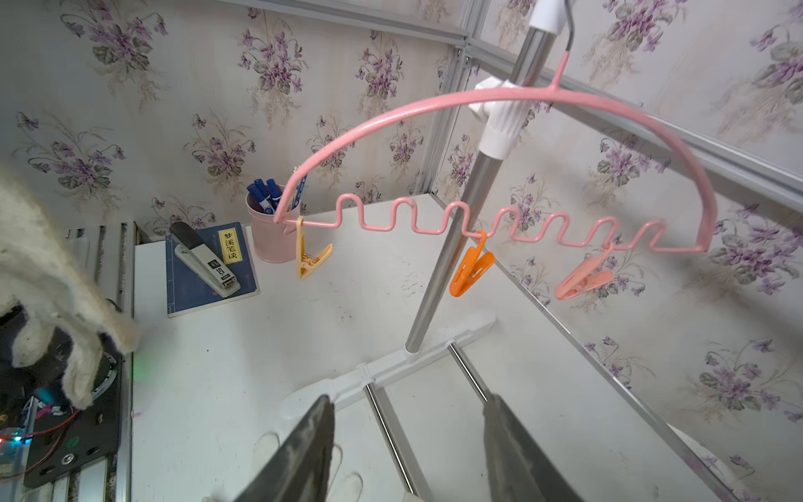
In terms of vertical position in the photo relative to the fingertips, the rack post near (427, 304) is further up.
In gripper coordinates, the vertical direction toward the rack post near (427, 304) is down.
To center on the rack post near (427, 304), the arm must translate right.
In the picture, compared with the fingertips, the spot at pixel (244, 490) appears lower.
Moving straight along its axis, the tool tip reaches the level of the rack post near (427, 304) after 24 centimetres.
